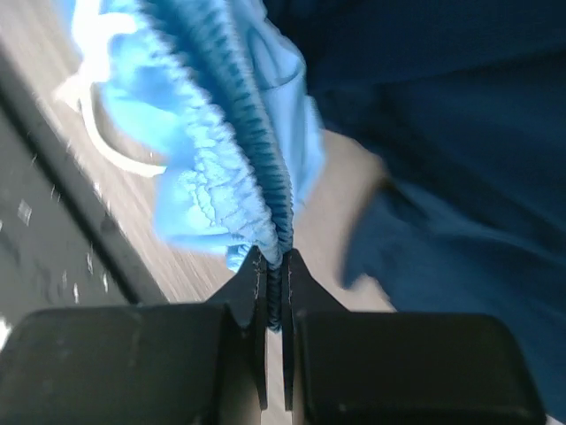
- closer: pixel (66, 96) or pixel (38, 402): Pixel (38, 402).
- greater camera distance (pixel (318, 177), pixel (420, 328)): Pixel (318, 177).
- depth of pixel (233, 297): 8.9 cm.
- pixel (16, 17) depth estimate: 26.0 cm.
